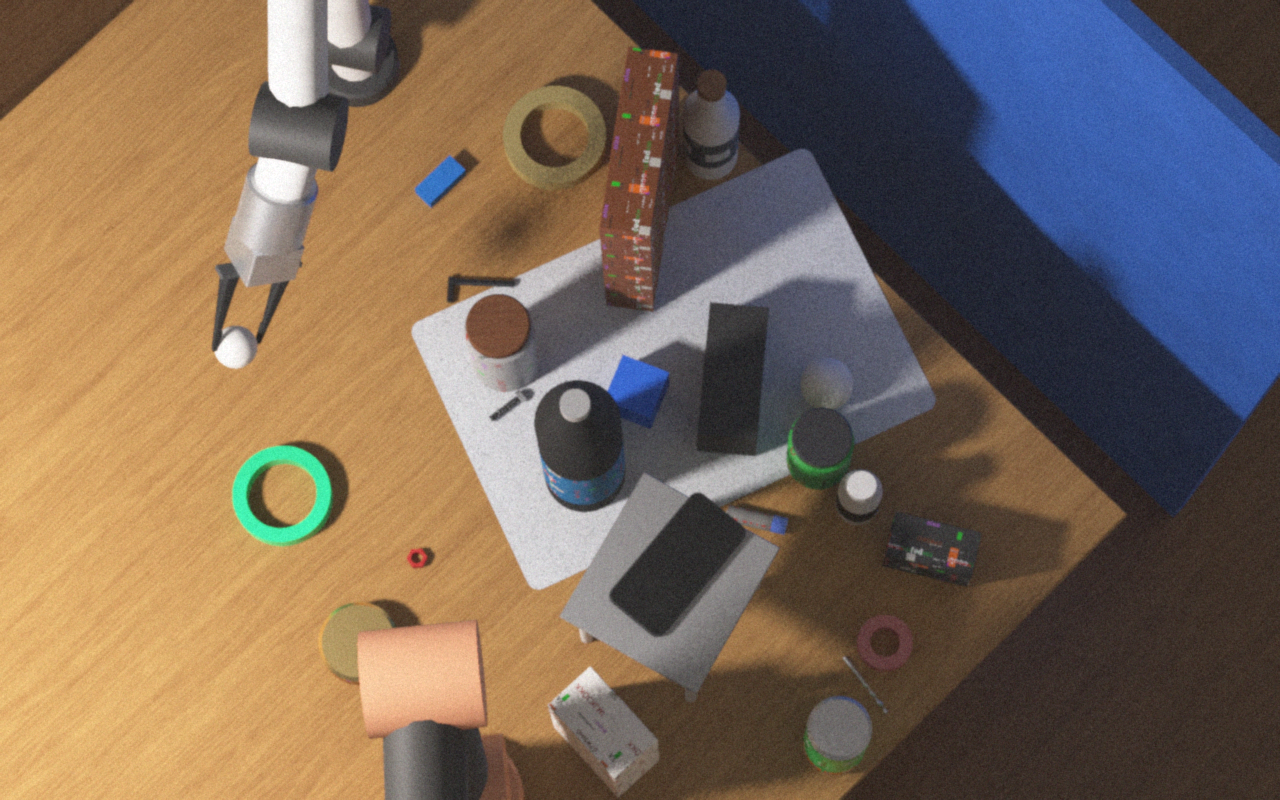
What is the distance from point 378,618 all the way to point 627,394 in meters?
0.356

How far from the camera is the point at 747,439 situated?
331.6 cm

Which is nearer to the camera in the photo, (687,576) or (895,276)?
(687,576)

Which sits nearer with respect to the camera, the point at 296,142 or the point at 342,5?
the point at 296,142

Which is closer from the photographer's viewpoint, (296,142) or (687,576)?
(296,142)

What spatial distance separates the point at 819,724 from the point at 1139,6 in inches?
56.57

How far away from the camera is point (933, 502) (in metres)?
3.376

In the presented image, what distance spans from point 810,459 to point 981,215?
0.592m

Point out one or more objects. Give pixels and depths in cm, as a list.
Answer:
- box [640,179]: 316.5 cm
- can [837,735]: 319.5 cm

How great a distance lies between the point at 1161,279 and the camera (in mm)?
3409

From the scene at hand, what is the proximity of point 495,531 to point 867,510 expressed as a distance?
1.319 ft

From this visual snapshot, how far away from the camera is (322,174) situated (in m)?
3.476

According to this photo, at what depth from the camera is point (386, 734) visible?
287.4 cm

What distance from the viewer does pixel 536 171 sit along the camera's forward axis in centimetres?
344.8

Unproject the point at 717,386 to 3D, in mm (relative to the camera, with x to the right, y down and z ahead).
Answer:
(82, -14, 3330)

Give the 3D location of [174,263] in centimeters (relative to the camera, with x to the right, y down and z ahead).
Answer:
(-51.2, -15.0, 345.3)

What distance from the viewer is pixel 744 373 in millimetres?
3333

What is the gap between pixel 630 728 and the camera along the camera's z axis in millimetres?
3160
